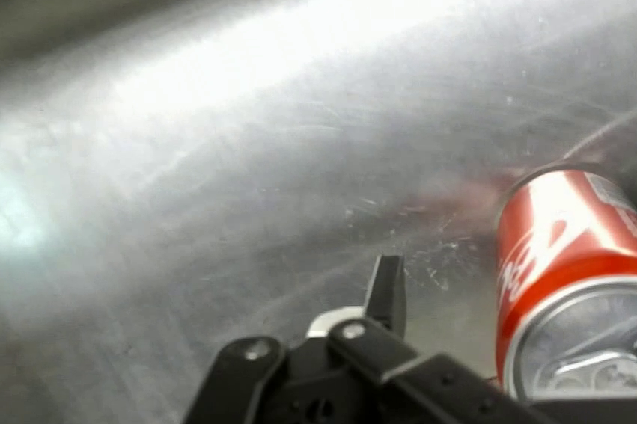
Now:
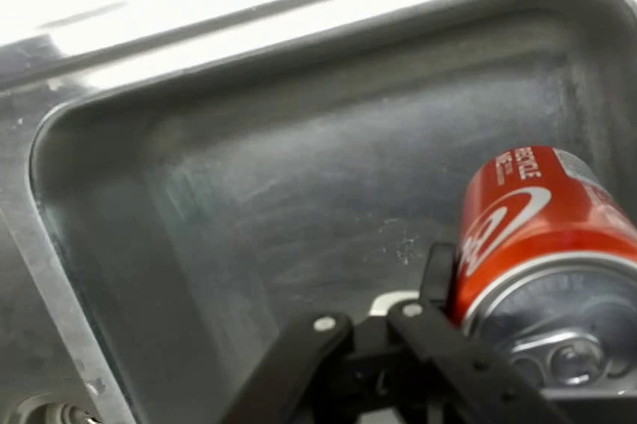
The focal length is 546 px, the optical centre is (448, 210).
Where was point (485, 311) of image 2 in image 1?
moved
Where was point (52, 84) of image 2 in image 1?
out of view
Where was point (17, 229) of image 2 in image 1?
out of view
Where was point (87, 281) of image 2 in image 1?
out of view
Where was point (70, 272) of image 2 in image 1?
out of view
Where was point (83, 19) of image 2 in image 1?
out of view
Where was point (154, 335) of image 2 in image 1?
out of view
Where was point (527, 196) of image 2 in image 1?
moved
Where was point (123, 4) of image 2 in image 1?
out of view
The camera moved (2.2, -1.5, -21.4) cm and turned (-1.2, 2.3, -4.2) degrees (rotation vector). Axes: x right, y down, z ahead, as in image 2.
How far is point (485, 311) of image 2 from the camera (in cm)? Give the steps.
Match in image 1: it moved, so can't triangulate
Estimated depth ≈ 13.3 cm
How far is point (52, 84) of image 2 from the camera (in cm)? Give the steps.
Match in image 1: out of view, so can't triangulate
Estimated depth ≈ 30.1 cm
